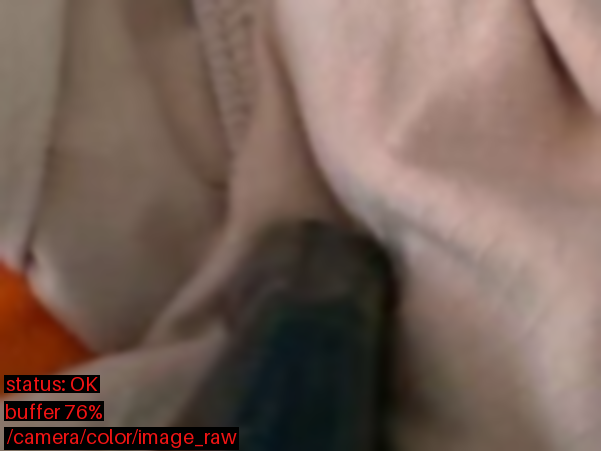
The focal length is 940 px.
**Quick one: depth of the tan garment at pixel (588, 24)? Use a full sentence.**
Looking through the camera, the tan garment at pixel (588, 24) is about 8 cm away.

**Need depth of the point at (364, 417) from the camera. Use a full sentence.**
Seen from the camera, the point at (364, 417) lies at a depth of 7 cm.

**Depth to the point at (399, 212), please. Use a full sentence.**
Seen from the camera, the point at (399, 212) lies at a depth of 8 cm.

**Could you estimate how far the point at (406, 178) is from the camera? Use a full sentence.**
The distance between the lens and the point at (406, 178) is 8 cm.

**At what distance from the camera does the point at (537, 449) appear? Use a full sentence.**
The range from the camera to the point at (537, 449) is 6 cm.

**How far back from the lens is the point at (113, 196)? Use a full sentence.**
Measured from the camera, the point at (113, 196) is 10 cm away.

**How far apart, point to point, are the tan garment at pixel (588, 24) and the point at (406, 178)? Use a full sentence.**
The point at (406, 178) lies at a distance from the tan garment at pixel (588, 24) of about 2 cm.

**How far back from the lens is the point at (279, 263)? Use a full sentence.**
The distance between the camera and the point at (279, 263) comes out to 8 cm.

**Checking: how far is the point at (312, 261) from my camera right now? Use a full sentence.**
The point at (312, 261) appears at a camera distance of 8 cm.

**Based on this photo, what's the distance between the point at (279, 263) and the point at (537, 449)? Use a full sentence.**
Measured in 3D, the distance from the point at (279, 263) to the point at (537, 449) is 3 cm.

